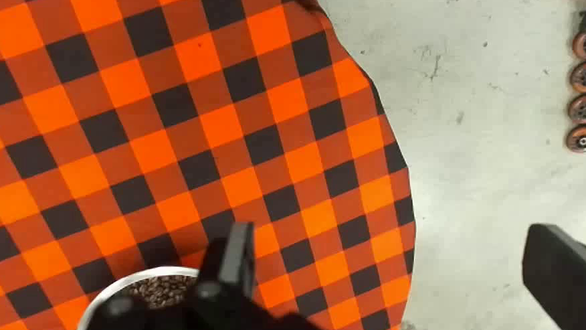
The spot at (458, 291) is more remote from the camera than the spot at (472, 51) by 1.0 ft.
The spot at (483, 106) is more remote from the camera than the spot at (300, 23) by 2.8 ft.
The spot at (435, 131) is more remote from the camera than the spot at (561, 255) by 4.0 ft.
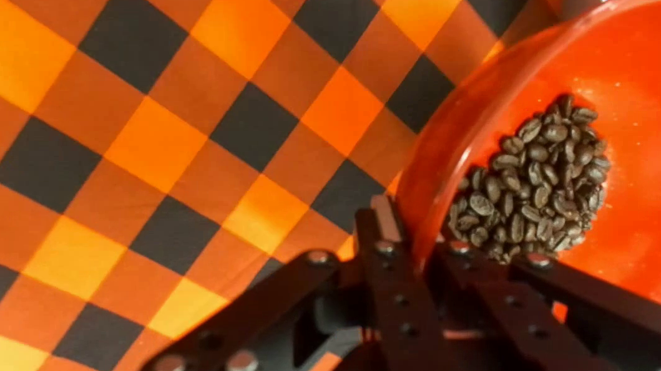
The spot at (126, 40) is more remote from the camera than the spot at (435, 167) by 0.3 ft.
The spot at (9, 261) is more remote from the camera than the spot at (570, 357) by 0.5 ft.
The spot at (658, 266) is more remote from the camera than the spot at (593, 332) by 0.3 ft.
